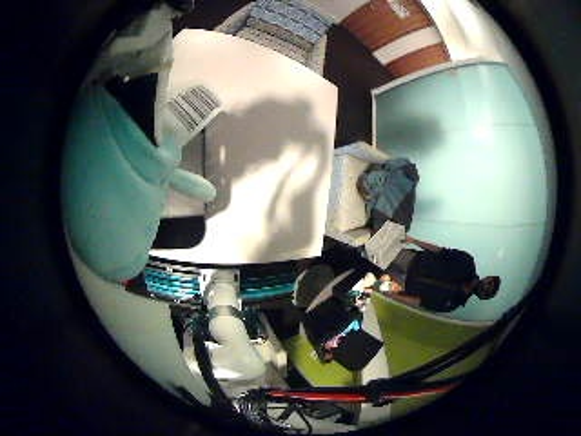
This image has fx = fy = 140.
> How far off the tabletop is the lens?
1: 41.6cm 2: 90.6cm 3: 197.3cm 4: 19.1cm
1
